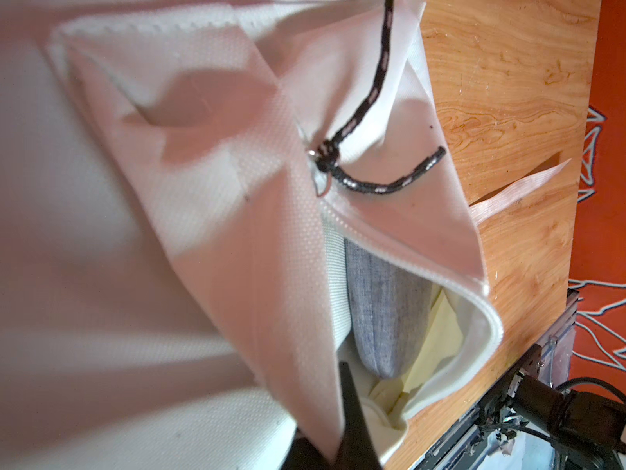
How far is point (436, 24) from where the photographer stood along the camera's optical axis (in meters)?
0.23

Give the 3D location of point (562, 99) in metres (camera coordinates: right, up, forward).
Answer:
(0.386, 0.195, 0.374)

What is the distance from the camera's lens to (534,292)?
1.447ft

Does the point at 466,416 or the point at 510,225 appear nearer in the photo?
the point at 510,225

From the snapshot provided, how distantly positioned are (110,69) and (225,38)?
3.5cm

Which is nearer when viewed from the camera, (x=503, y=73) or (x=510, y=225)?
(x=503, y=73)

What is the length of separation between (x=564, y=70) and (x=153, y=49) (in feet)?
1.78

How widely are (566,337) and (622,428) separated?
1.034 feet

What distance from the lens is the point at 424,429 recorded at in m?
0.34

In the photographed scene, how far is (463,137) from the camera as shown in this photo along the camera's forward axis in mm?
275

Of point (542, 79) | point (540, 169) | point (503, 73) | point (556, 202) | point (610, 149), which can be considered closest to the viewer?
point (503, 73)

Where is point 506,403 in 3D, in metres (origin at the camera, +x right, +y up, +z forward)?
(0.328, -0.266, 0.432)

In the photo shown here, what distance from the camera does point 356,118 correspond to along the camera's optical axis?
0.09 m

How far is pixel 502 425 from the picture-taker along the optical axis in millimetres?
429

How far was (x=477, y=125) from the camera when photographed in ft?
0.93

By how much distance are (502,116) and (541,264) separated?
0.918 ft

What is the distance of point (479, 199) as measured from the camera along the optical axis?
31.0cm
